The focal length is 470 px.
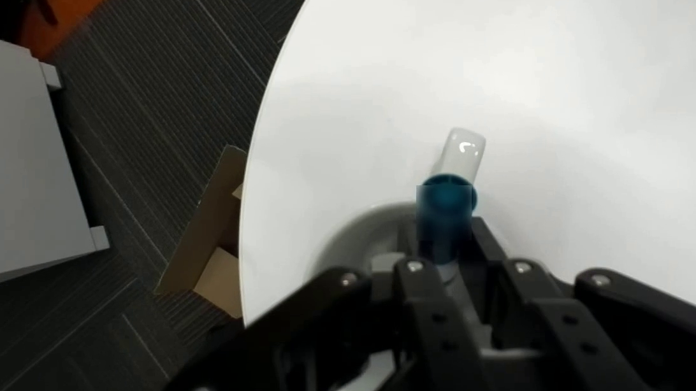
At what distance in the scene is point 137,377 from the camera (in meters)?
1.103

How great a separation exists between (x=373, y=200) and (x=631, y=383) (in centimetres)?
20.7

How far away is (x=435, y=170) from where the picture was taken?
0.271 metres

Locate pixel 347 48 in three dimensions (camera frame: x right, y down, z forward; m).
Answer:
(0.000, -0.088, 0.278)

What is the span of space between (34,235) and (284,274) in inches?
33.43

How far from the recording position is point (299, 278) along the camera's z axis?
0.944 feet

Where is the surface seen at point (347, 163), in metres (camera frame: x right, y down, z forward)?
(-0.001, -0.019, 0.281)

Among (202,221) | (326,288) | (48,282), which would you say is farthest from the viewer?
(48,282)

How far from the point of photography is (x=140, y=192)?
3.556 feet

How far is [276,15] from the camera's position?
1013 millimetres

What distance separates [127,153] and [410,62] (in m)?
0.981

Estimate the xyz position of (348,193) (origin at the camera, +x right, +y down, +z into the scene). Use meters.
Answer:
(0.000, -0.001, 0.282)

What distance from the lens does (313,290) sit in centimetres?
11.5

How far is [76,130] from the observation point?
1.114m

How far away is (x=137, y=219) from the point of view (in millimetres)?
1088

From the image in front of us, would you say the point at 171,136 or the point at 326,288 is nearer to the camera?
the point at 326,288

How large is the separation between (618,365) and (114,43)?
4.022 feet

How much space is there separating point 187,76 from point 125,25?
197 mm

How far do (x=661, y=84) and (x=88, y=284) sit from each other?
3.944 ft

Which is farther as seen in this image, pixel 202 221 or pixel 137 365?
pixel 137 365

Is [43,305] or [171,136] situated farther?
[43,305]

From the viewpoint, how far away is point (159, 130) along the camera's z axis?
107.0cm

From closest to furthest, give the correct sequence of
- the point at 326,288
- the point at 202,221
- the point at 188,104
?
the point at 326,288 → the point at 202,221 → the point at 188,104
